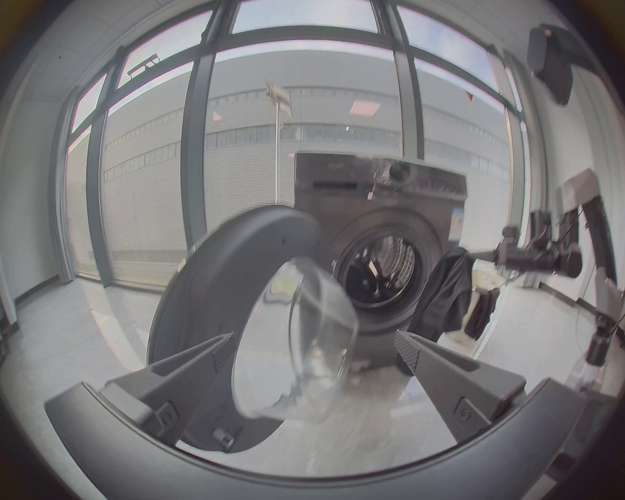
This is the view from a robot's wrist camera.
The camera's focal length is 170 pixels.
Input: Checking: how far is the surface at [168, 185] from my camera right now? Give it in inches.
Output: 36.9 in
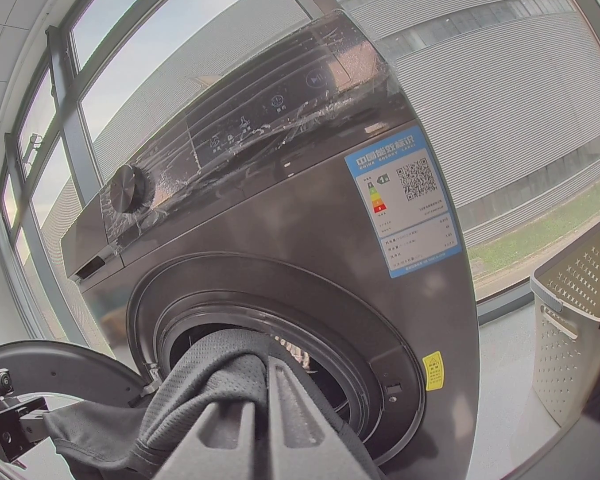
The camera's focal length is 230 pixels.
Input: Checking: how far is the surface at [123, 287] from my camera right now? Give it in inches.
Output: 10.8 in
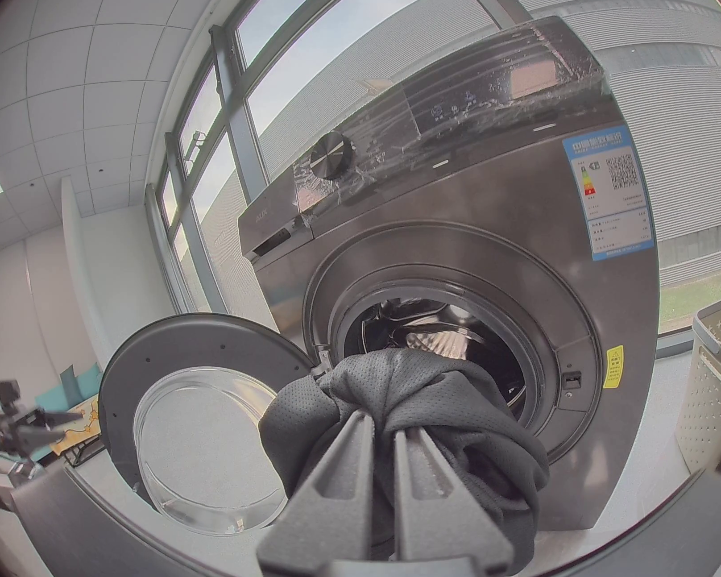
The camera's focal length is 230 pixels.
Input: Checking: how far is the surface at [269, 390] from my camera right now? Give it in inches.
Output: 14.5 in
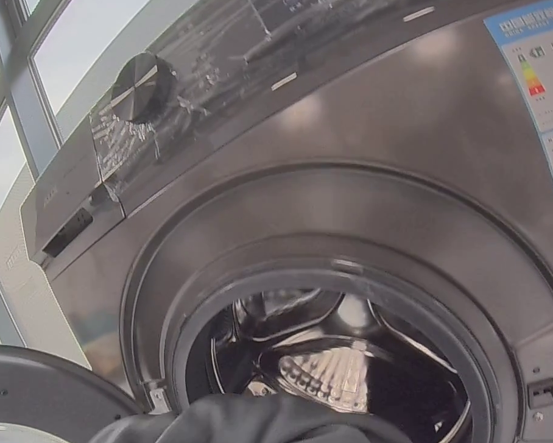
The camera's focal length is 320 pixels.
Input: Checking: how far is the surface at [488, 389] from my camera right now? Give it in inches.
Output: 7.5 in
